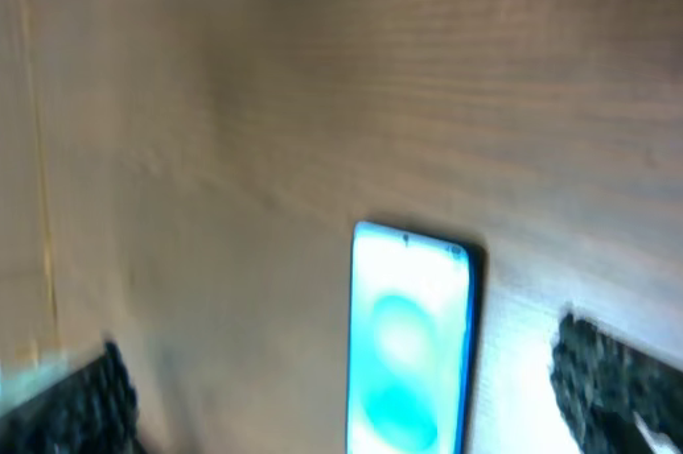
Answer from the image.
from the fingertips, is the phone at 415,269 under 61 mm away
True or false?
Answer:
False.
